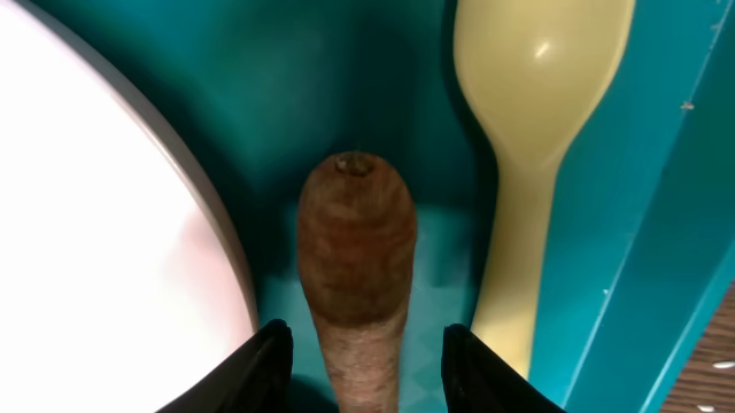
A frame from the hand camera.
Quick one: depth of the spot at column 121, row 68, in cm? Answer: 8.4 cm.
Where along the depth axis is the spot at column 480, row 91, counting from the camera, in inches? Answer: 3.0 in.
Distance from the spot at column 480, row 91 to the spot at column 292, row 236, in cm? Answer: 5.9 cm.
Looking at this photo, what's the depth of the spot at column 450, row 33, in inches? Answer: 3.1 in.
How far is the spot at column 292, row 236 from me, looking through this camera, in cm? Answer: 10.1 cm.
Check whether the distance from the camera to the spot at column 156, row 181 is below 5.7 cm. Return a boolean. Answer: False
